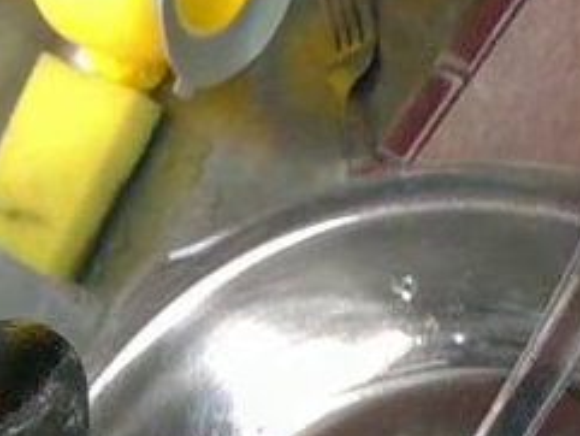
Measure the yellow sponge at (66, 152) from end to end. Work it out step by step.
True size ≈ 8.6 cm
Opposite edges: (14, 257), (103, 80)
Apparent size = √((103 - 14)² + (257 - 80)²) = 198 px
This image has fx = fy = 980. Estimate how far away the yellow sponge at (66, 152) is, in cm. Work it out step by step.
Distance from the camera = focal length · true size / apparent size = 980 · 8.6 / 198 = 42.6 cm
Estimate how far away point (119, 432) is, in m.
0.15
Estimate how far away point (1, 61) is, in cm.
43.0
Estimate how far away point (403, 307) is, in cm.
13.4
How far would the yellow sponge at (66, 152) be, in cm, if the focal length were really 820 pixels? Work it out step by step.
Distance from the camera = focal length · true size / apparent size = 820 · 8.6 / 198 = 35.6 cm
